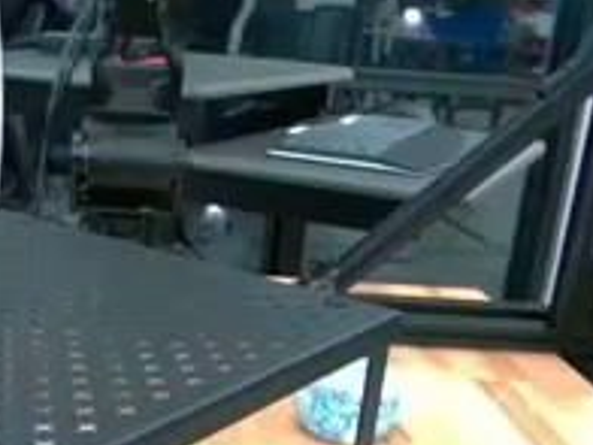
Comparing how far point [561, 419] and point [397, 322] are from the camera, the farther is point [561, 419].
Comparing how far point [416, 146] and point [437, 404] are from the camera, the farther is point [416, 146].
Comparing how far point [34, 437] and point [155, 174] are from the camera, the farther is point [155, 174].
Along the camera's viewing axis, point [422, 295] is 87.8 centimeters out.
